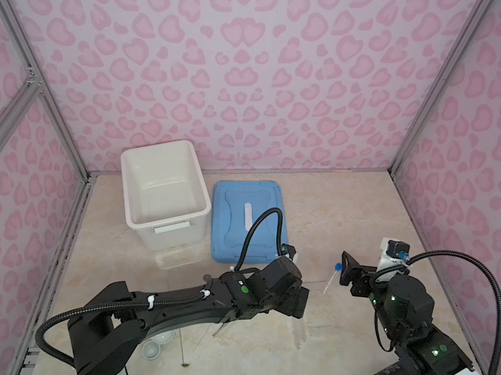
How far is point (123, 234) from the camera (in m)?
1.063
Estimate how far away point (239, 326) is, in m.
0.871
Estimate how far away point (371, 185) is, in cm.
120.1
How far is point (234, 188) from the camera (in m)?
1.166
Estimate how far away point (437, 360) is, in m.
0.524
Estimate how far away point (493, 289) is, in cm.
54.6
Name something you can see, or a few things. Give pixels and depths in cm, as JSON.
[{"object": "small white ceramic dish", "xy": [151, 350], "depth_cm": 82.2}, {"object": "white plastic storage bin", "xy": [165, 197], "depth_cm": 115.4}, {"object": "clear glass stirring rod", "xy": [206, 330], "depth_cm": 86.3}]
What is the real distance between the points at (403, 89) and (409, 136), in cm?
19.0
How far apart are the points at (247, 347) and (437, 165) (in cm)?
82.2
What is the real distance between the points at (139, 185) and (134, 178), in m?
0.034
